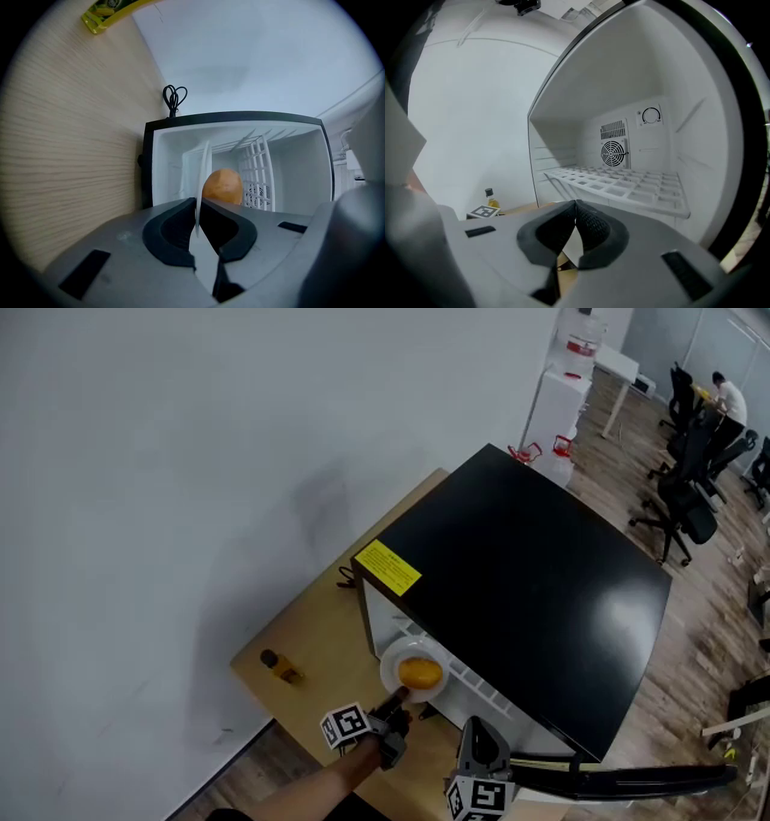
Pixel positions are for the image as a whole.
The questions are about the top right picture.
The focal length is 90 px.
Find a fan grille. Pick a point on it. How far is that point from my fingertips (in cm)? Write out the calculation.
Where the fingertips would meet: at (571, 196), depth ~ 10.7 cm
Fan grille: at (613, 154), depth ~ 25.8 cm
Forward = object depth - fingertip depth = 25.8 - 10.7 = 15.1 cm
Right of the fingertips ~ 11.4 cm
Down from the fingertips ~ -5.3 cm
Total distance = sqrt(forward**2 + right**2 + down**2) = sqrt(15.1**2 + 11.4**2 + (-5.3)**2) = 19.6 cm
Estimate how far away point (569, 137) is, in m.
0.357
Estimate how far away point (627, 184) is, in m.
0.131
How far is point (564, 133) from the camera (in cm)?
34.7
